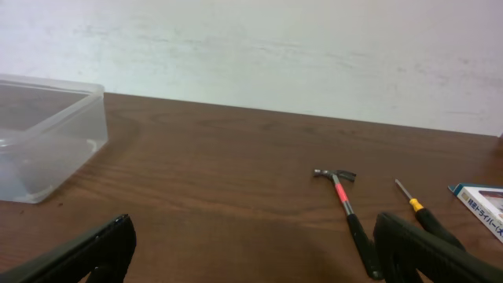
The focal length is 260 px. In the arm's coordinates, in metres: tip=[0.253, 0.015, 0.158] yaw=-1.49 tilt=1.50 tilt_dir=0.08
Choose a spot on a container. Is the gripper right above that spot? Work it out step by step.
Container: at (53, 121)
Going straight down, the gripper lands: below the picture
Error right in the picture ~ -0.229 m
Error up in the picture ~ 0.203 m
Picture right, in the arm's axes = (cos(yaw), sin(yaw)) = (cos(-1.49), sin(-1.49)) = (0.081, -0.997)
Picture up, in the arm's axes = (-sin(yaw), cos(yaw)) = (0.997, 0.081)
Move = error right * picture right + error up * picture up = -0.229 * (0.081, -0.997) + 0.203 * (0.997, 0.081) = (0.184, 0.245) m
Target = tip + move = (0.253, 0.015) + (0.184, 0.245) = (0.437, 0.260) m
Distance to move = sqrt(0.184**2 + 0.245**2) = 0.306 m
Lined up (within 0.02 m)? 0.306 >= 0.02, so no
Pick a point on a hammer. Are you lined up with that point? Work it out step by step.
Hammer: at (364, 244)
Going straight down, the gripper lands: below the picture
Error right in the picture ~ 0.140 m
Error up in the picture ~ 0.133 m
Picture right, in the arm's axes = (cos(yaw), sin(yaw)) = (cos(-1.49), sin(-1.49)) = (0.081, -0.997)
Picture up, in the arm's axes = (-sin(yaw), cos(yaw)) = (0.997, 0.081)
Move = error right * picture right + error up * picture up = 0.140 * (0.081, -0.997) + 0.133 * (0.997, 0.081) = (0.144, -0.129) m
Target = tip + move = (0.253, 0.015) + (0.144, -0.129) = (0.397, -0.114) m
Distance to move = sqrt(0.144**2 + (-0.129)**2) = 0.193 m
Lined up (within 0.02 m)? 0.193 >= 0.02, so no
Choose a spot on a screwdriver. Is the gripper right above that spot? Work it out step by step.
Screwdriver: at (425, 217)
Going straight down, the gripper lands: below the picture
Error right in the picture ~ 0.238 m
Error up in the picture ~ 0.176 m
Picture right, in the arm's axes = (cos(yaw), sin(yaw)) = (cos(-1.49), sin(-1.49)) = (0.081, -0.997)
Picture up, in the arm's axes = (-sin(yaw), cos(yaw)) = (0.997, 0.081)
Move = error right * picture right + error up * picture up = 0.238 * (0.081, -0.997) + 0.176 * (0.997, 0.081) = (0.195, -0.223) m
Target = tip + move = (0.253, 0.015) + (0.195, -0.223) = (0.448, -0.208) m
Distance to move = sqrt(0.195**2 + (-0.223)**2) = 0.296 m
Lined up (within 0.02 m)? 0.296 >= 0.02, so no
